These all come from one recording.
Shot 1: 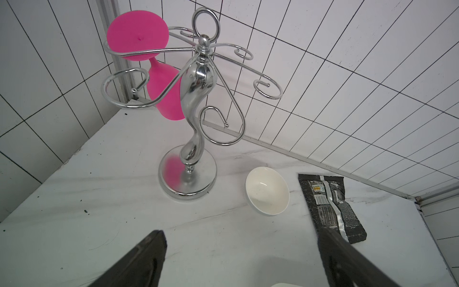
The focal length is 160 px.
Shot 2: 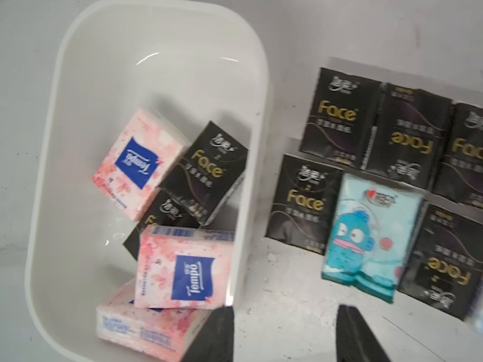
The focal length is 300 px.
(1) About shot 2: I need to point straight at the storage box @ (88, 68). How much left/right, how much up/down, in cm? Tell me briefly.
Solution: The offset is 16.2cm left and 3.5cm up.
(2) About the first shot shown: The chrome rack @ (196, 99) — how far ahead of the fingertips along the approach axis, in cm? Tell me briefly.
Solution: Approx. 18.6cm.
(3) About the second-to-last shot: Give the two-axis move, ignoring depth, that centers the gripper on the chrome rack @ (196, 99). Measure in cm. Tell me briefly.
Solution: Move 6.3cm left and 3.4cm up.
